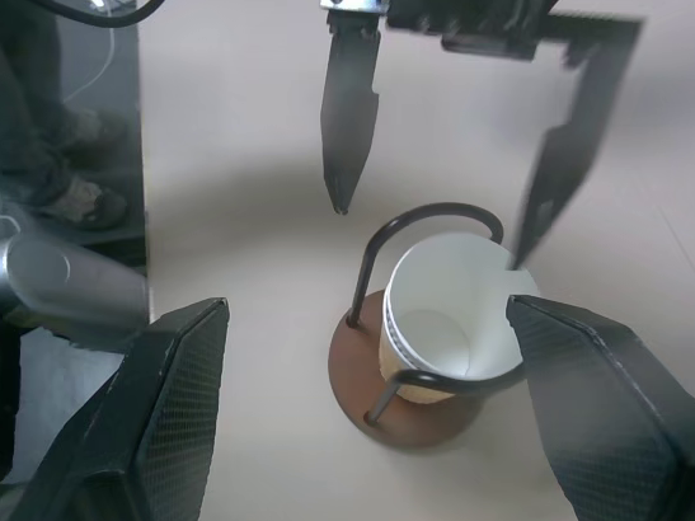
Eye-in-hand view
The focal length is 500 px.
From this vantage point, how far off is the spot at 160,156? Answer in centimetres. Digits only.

39

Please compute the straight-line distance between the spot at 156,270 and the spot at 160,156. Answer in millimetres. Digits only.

99

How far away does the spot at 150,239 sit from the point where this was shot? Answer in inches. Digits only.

14

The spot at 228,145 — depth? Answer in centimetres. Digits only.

40

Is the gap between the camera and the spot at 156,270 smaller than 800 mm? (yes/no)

yes

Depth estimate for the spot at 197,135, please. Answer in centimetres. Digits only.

40

